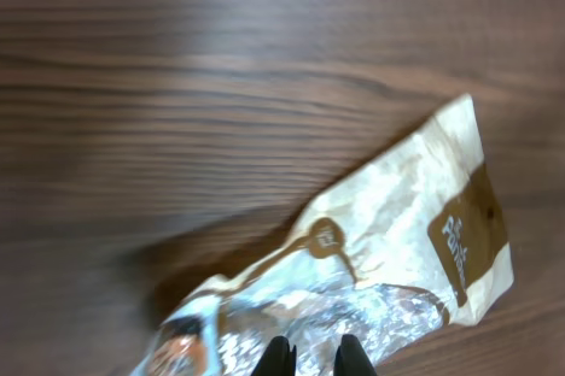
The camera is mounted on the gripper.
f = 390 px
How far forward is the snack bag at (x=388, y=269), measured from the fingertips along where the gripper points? 11.2 cm
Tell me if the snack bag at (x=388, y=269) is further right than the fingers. yes
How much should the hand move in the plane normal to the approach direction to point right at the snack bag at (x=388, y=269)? right: 4.3 cm, then down: 4.8 cm
